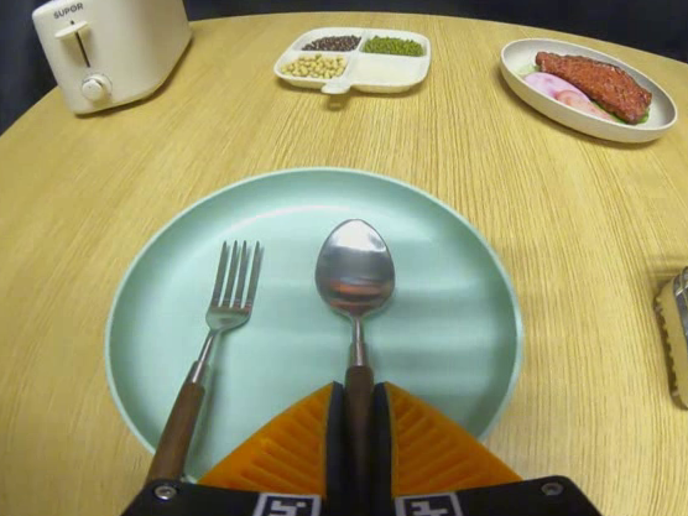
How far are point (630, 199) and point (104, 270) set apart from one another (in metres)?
0.392

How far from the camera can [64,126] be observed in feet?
1.188

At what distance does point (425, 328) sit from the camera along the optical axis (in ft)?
0.674

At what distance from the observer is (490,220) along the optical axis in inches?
10.09

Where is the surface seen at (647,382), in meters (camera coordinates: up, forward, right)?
(-0.089, 0.176, 0.173)

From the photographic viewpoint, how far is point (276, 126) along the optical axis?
12.95 inches

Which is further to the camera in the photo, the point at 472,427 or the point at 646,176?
the point at 646,176

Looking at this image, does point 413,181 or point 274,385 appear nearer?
point 274,385

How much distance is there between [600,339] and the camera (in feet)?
0.650

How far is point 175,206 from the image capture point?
278 mm

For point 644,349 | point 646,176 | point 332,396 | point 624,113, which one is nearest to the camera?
point 332,396

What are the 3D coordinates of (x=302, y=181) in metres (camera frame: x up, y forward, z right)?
(0.054, 0.246, -0.026)

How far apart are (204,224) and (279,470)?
178 millimetres

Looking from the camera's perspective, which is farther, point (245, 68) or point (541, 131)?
point (245, 68)

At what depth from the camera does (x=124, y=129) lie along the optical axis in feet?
1.136

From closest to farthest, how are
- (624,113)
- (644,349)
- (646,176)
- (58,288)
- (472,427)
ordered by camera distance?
(472,427), (644,349), (58,288), (646,176), (624,113)

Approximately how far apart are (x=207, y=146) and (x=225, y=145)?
1.7cm

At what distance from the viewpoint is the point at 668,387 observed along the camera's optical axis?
0.171 m

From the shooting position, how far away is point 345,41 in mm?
405

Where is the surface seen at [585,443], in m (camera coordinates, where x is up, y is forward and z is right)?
(-0.115, 0.162, 0.122)

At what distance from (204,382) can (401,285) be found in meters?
0.121

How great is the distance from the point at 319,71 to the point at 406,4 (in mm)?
365

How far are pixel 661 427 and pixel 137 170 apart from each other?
430 mm
